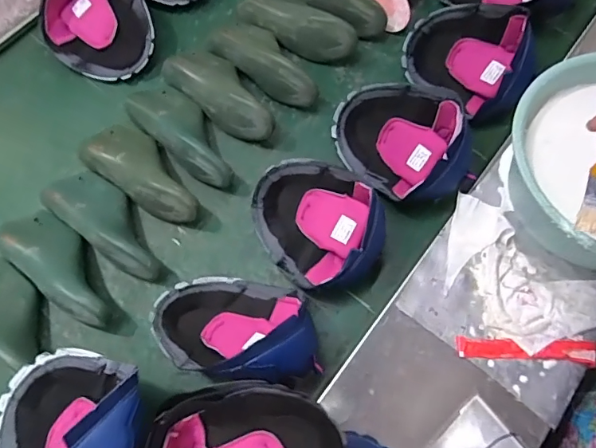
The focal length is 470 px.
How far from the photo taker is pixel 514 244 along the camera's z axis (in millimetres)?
670

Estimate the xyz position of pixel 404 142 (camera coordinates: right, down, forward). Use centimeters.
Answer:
(16.1, -12.4, 71.2)

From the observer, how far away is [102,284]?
0.681 metres

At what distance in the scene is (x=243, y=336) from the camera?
61.8 cm

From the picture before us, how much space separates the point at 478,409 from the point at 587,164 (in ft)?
1.320

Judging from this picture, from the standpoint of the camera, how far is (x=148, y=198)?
2.200 feet

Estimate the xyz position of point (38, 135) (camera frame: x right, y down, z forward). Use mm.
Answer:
(-434, -148, 776)

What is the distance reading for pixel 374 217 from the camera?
0.635 m

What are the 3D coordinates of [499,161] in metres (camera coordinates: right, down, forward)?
(0.309, -0.096, 0.721)

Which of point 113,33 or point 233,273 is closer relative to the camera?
point 233,273

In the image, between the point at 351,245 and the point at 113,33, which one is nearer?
the point at 351,245

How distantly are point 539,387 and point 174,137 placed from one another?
59.7 centimetres

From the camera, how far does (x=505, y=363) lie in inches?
23.87

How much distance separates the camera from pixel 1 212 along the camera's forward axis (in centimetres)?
71.3

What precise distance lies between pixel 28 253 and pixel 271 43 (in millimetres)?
500

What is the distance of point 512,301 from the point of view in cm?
63.4

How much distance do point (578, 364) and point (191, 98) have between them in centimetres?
67.2

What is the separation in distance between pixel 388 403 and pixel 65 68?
2.416ft

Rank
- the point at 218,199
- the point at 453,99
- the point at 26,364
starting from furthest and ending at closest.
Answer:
the point at 218,199 > the point at 453,99 > the point at 26,364

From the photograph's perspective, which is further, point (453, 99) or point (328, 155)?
point (328, 155)

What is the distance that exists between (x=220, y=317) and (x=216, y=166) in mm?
218

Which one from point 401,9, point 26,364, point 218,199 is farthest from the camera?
point 401,9

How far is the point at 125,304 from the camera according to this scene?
672mm
